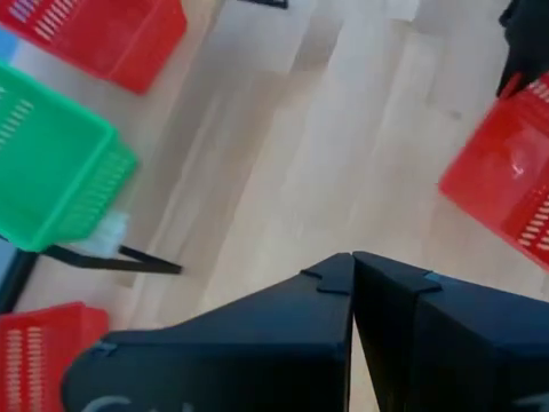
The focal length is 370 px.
Query: Between the point at (55,301) and the point at (56,231), how far is it, in cm?
Result: Around 26.3 centimeters, point to point.
Query: Estimate the real-world distance between the point at (26,86) and the point at (336,72). Answer in cm.
Result: 36.4 centimeters or so.
Query: Who is nearer to the camera, the point at (56,231) or the point at (165,126)?
Result: Should be the point at (56,231).
Query: The point at (104,266) — depth, in cm?
Result: 35.0 centimeters from the camera.
